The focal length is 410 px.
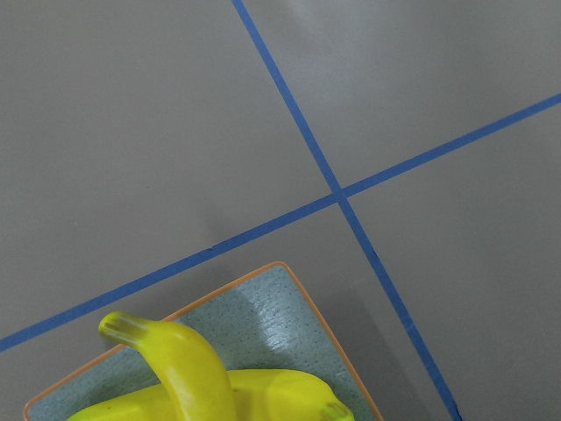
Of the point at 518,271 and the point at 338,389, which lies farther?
the point at 518,271

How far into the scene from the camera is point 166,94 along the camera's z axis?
41.7 centimetres

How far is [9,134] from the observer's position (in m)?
0.393

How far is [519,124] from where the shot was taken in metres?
0.439

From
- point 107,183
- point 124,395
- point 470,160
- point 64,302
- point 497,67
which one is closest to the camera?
point 124,395

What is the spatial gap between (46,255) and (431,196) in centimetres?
36.9

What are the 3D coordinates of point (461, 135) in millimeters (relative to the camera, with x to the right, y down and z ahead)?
(191, -81, 430)

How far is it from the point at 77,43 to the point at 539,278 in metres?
0.524

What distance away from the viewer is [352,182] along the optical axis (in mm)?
406

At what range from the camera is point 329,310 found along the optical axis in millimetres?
371

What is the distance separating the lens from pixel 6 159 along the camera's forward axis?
0.386 metres

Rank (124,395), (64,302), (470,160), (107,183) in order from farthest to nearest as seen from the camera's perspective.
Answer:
(470,160) → (107,183) → (64,302) → (124,395)

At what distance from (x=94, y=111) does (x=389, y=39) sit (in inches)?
12.84

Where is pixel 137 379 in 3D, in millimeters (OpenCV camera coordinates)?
(-103, 120, 292)

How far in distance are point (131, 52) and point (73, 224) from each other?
7.51 inches

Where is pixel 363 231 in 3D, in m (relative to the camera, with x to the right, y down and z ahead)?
(0.080, 0.018, 0.394)

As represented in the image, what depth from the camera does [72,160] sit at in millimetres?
391

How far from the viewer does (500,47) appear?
18.29 inches

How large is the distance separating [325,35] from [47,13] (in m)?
0.300

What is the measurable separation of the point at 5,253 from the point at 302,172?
0.927ft

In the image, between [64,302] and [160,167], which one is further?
[160,167]

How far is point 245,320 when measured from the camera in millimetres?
311
